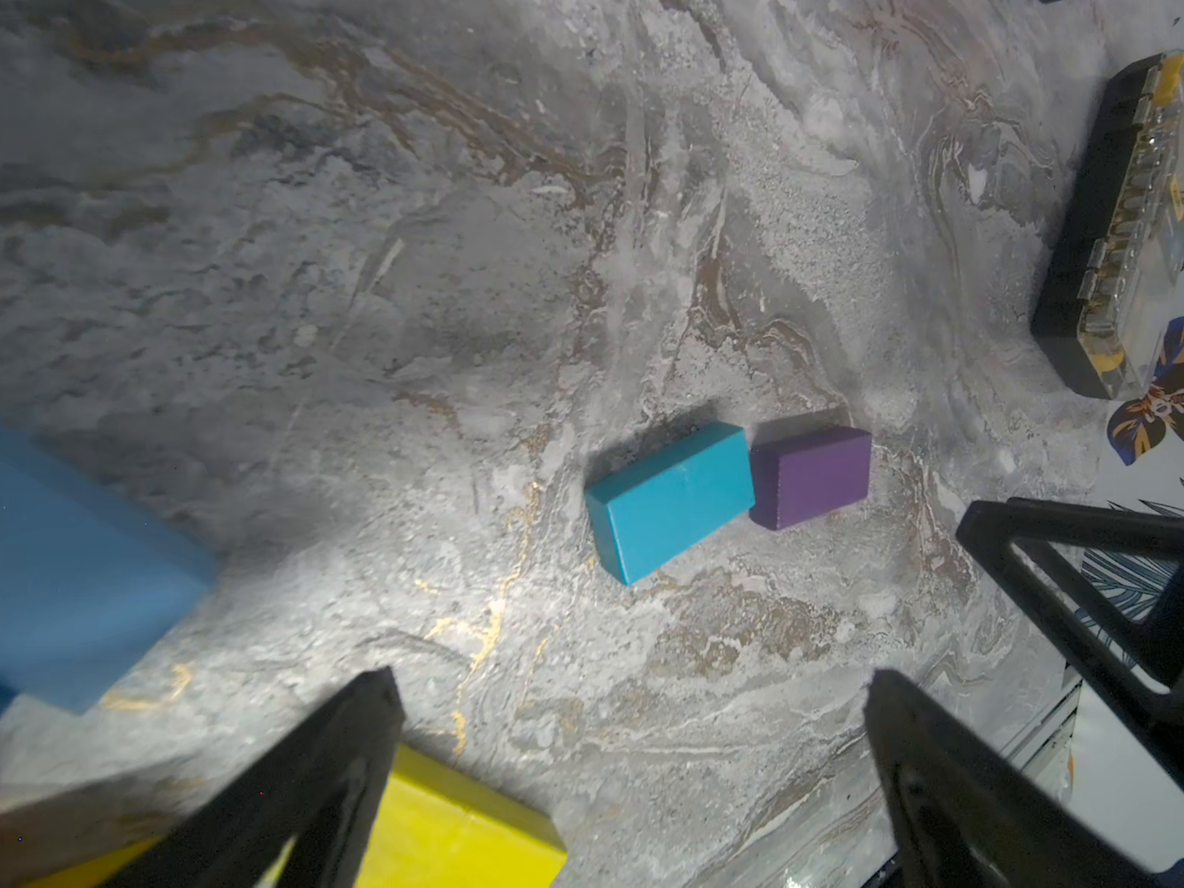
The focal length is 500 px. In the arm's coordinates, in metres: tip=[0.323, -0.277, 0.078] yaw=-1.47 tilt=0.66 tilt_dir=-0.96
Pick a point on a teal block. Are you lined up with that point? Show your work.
Teal block: at (669, 501)
Where the gripper would land if lowered vertically: (507, 569)
Offset right in the picture: about 0.049 m
Offset up in the picture: about 0.015 m
Picture right, in the arm's axes = (cos(yaw), sin(yaw)) = (cos(-1.47), sin(-1.47)) = (0.101, -0.995)
Picture up, in the arm's axes = (-sin(yaw), cos(yaw)) = (0.995, 0.101)
Move = offset right * picture right + offset up * picture up = 0.049 * (0.101, -0.995) + 0.015 * (0.995, 0.101) = (0.020, -0.047) m
Target = tip + move = (0.323, -0.277) + (0.020, -0.047) = (0.343, -0.324) m
Distance to move = sqrt(0.020^2 + (-0.047)^2) = 0.051 m
Lined up (within 0.02 m)? 0.051 >= 0.02, so no
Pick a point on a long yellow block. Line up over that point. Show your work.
Long yellow block: at (457, 837)
Where the gripper would land if lowered vertically: (507, 569)
Offset right in the picture: about -0.021 m
Offset up in the picture: about -0.066 m
Picture right, in the arm's axes = (cos(yaw), sin(yaw)) = (cos(-1.47), sin(-1.47)) = (0.101, -0.995)
Picture up, in the arm's axes = (-sin(yaw), cos(yaw)) = (0.995, 0.101)
Move = offset right * picture right + offset up * picture up = -0.021 * (0.101, -0.995) + (-0.066) * (0.995, 0.101) = (-0.068, 0.014) m
Target = tip + move = (0.323, -0.277) + (-0.068, 0.014) = (0.255, -0.263) m
Distance to move = sqrt((-0.068)^2 + 0.014^2) = 0.069 m
Lined up already (within 0.02 m)? 0.069 >= 0.02, so no
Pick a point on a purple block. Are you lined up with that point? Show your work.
Purple block: at (807, 470)
Where the gripper would land if lowered vertically: (507, 569)
Offset right in the picture: about 0.116 m
Offset up in the picture: about 0.015 m
Picture right, in the arm's axes = (cos(yaw), sin(yaw)) = (cos(-1.47), sin(-1.47)) = (0.101, -0.995)
Picture up, in the arm's axes = (-sin(yaw), cos(yaw)) = (0.995, 0.101)
Move = offset right * picture right + offset up * picture up = 0.116 * (0.101, -0.995) + 0.015 * (0.995, 0.101) = (0.027, -0.114) m
Target = tip + move = (0.323, -0.277) + (0.027, -0.114) = (0.350, -0.391) m
Distance to move = sqrt(0.027^2 + (-0.114)^2) = 0.117 m
Lined up (within 0.02 m)? 0.117 >= 0.02, so no
